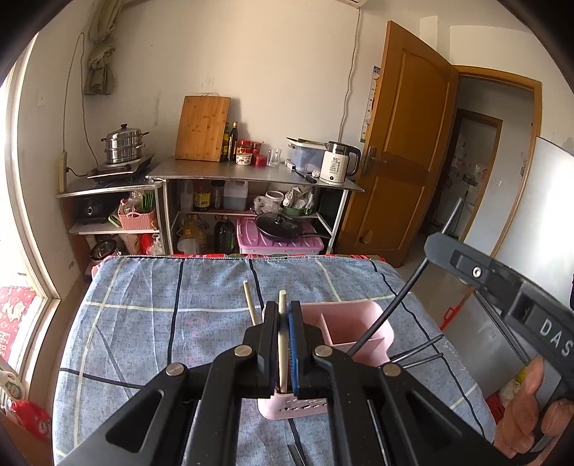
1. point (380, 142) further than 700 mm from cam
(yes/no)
Yes
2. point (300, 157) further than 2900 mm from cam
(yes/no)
No
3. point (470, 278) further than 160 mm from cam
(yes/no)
No
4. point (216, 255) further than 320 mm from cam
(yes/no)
Yes
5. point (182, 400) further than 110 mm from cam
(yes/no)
No
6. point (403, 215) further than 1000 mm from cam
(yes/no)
Yes
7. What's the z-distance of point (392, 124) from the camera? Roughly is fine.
It's roughly 1113 mm from the lens.
